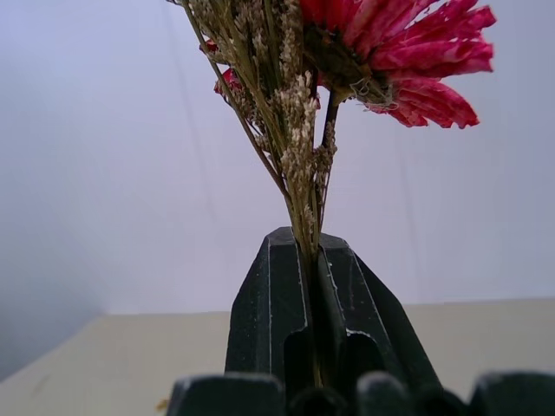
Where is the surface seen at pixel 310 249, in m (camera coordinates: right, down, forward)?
(0.009, 0.010, 0.082)

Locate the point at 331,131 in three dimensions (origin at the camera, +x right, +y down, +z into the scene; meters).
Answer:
(0.017, -0.022, 0.099)

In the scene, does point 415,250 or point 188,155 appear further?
point 188,155

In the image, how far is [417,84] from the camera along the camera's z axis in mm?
97

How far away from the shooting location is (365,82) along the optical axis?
0.098 metres

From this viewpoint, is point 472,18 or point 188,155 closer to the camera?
point 472,18

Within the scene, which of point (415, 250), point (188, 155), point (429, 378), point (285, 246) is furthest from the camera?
point (188, 155)

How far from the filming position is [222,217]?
2.409 feet

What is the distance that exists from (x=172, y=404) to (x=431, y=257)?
2.075 ft

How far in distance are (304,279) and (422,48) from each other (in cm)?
6.7

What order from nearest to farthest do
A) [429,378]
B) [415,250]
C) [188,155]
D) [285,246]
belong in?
[429,378], [285,246], [415,250], [188,155]

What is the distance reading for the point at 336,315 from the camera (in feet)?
0.205

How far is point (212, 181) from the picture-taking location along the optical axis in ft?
2.374

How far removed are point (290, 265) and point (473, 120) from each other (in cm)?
7.1

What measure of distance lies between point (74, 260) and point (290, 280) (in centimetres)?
98.6

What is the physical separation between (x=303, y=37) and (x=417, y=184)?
0.544m

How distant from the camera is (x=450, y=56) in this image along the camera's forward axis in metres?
0.087

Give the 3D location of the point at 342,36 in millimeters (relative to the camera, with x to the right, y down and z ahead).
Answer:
(19, -46, 92)

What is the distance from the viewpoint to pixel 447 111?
10.1 centimetres

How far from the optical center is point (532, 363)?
0.441 metres

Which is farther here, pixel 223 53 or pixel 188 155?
pixel 188 155

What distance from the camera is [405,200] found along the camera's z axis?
0.593 m

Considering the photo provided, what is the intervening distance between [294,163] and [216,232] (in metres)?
0.676
